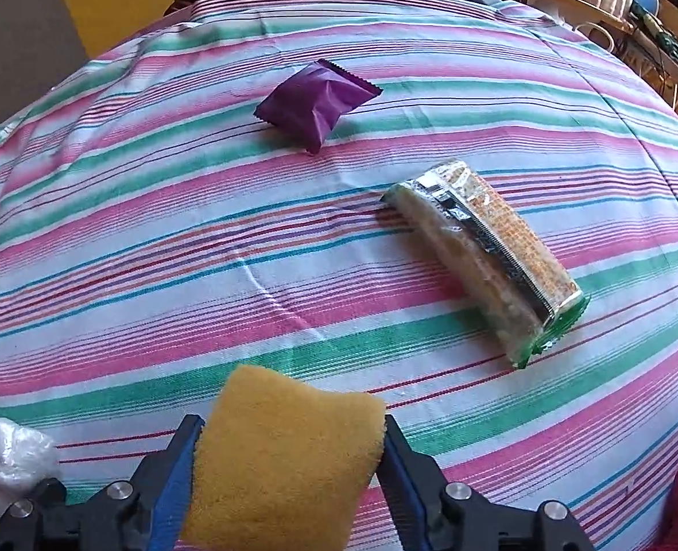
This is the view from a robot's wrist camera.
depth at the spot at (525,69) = 27.2 cm
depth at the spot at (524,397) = 13.4 cm
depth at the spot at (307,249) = 16.9 cm
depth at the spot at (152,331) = 14.7 cm
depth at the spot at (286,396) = 10.3 cm
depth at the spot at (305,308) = 15.4 cm
